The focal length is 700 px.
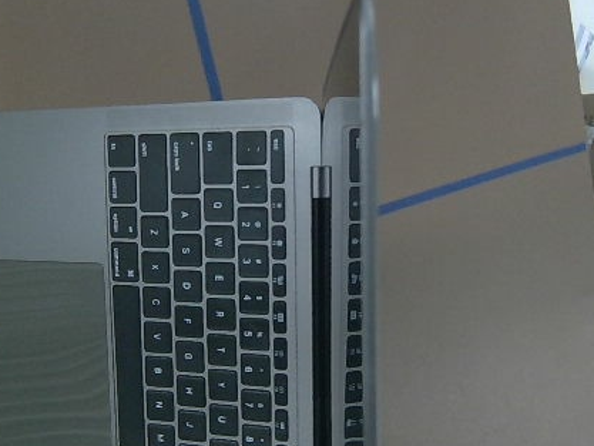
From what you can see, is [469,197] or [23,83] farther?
[469,197]

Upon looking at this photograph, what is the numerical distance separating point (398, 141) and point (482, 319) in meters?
0.201

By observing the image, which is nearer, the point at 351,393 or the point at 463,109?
the point at 351,393

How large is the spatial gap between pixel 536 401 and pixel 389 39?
40.7 cm

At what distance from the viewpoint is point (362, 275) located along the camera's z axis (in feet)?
0.479

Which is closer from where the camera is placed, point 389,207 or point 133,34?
point 133,34

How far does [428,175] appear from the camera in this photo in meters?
0.646

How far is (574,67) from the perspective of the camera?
0.685m

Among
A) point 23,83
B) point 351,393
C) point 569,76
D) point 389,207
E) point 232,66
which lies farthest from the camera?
point 569,76

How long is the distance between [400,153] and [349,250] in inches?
18.32

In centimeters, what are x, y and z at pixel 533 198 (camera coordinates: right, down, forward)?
(23.8, -2.5, 68.1)

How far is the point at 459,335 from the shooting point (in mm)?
675

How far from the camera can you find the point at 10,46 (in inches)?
20.61

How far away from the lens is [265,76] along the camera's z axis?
1.939 ft

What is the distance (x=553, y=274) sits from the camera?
70.6 cm

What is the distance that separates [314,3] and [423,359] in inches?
13.44

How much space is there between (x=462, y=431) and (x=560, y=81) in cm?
36.6

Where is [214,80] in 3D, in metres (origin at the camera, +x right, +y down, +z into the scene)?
(-0.066, -0.115, 0.573)

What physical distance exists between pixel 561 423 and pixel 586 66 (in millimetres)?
443

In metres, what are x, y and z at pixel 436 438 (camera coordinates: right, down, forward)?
(0.136, 0.210, 0.667)

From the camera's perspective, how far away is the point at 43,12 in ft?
1.739

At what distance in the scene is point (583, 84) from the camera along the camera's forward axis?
85.2 cm

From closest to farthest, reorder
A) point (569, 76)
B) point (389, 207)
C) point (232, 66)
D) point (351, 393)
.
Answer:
point (351, 393), point (232, 66), point (389, 207), point (569, 76)
